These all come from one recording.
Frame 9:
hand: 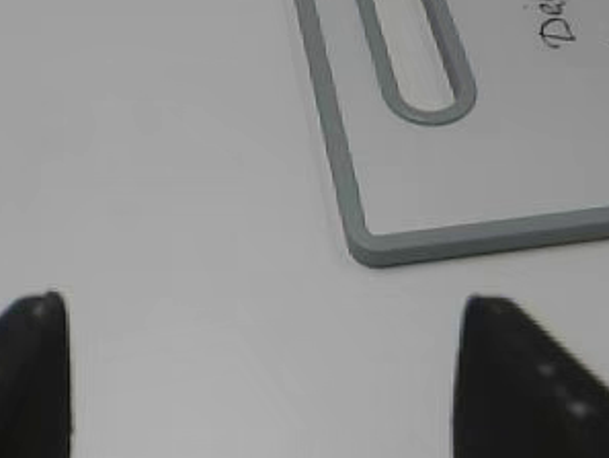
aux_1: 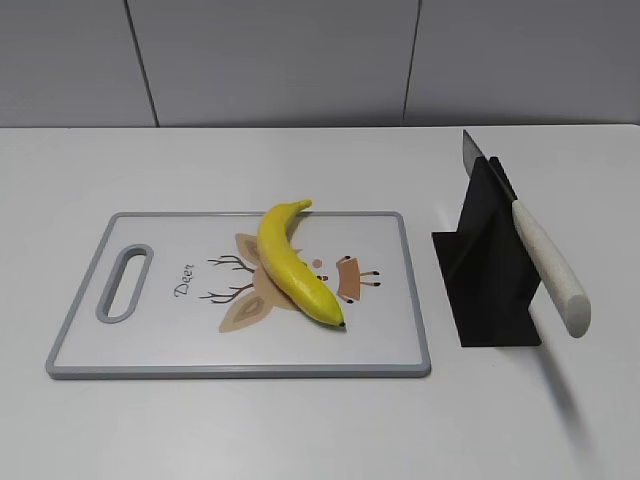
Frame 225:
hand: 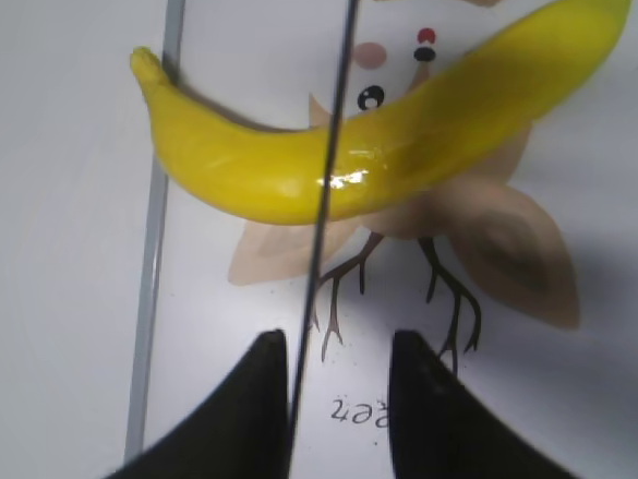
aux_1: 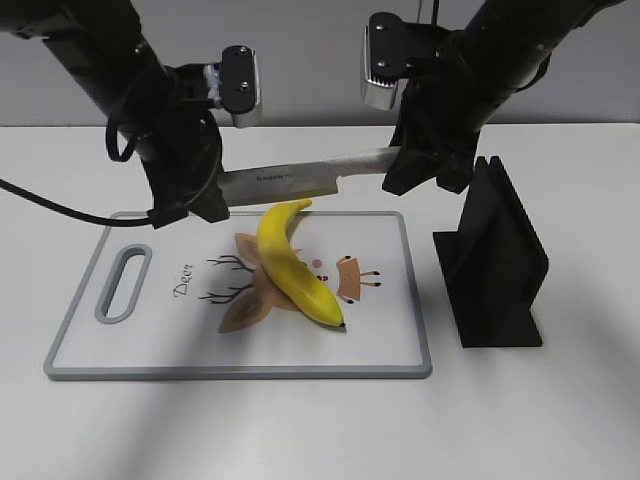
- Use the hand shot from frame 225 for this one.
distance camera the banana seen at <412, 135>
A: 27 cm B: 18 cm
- B
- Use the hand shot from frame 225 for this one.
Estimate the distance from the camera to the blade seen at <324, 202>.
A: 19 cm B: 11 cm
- A
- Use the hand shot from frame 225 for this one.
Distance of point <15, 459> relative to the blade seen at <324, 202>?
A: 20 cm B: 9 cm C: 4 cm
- A
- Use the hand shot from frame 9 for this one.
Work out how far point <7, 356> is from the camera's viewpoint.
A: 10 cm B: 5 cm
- A
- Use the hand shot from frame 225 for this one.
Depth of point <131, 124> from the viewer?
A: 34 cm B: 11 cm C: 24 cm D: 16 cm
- C
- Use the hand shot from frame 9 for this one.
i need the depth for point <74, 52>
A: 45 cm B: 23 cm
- A
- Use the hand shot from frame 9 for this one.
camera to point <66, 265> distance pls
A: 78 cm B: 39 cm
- B
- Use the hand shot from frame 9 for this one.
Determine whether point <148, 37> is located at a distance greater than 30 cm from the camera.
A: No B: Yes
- B
